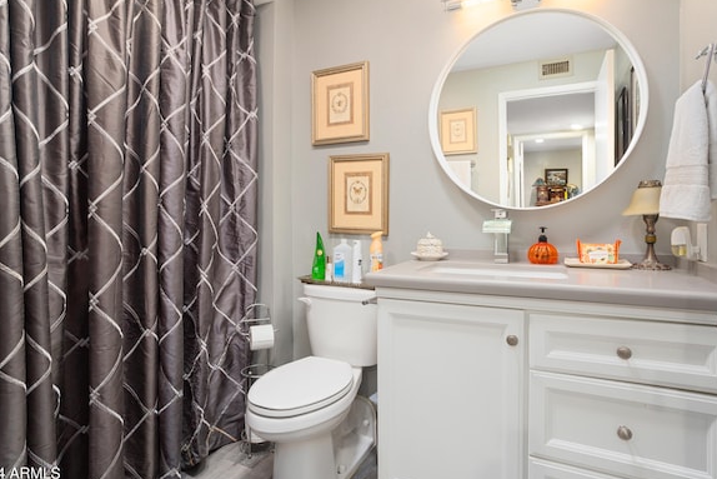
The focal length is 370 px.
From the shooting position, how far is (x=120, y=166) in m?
1.33

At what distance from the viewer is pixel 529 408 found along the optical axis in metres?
1.09

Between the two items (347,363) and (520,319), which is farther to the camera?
(347,363)

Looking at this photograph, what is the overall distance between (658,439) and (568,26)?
155 centimetres

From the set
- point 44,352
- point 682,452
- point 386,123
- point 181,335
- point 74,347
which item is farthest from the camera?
point 386,123

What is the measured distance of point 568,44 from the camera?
153 cm

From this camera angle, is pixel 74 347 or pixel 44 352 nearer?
pixel 44 352

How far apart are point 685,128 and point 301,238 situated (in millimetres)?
1747

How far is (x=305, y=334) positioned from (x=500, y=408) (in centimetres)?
125

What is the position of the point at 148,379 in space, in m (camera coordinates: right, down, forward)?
(-0.80, 0.53, 1.45)

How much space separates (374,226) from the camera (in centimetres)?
195

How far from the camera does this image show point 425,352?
1243mm

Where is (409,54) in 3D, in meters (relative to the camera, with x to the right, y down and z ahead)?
(0.26, -0.94, 1.83)

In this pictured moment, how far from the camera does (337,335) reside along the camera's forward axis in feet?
5.70

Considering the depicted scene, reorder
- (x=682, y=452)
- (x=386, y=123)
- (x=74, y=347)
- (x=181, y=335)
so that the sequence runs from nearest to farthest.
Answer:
(x=682, y=452), (x=74, y=347), (x=181, y=335), (x=386, y=123)

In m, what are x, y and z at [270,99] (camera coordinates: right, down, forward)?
(-0.48, -0.77, 2.02)

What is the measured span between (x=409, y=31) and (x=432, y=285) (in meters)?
1.36

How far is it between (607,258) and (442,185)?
754 millimetres

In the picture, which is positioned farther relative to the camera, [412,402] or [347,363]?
[347,363]

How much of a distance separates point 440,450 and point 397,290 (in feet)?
1.79

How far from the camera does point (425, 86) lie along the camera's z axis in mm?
1803

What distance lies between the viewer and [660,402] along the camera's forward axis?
3.09 feet

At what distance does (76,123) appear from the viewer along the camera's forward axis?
1.29 metres
